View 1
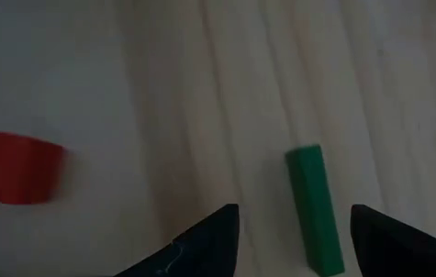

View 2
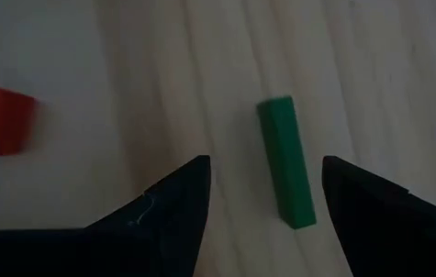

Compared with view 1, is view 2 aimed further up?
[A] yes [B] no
B
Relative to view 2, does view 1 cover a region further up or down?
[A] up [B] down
A
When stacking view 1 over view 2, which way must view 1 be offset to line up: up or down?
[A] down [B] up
B
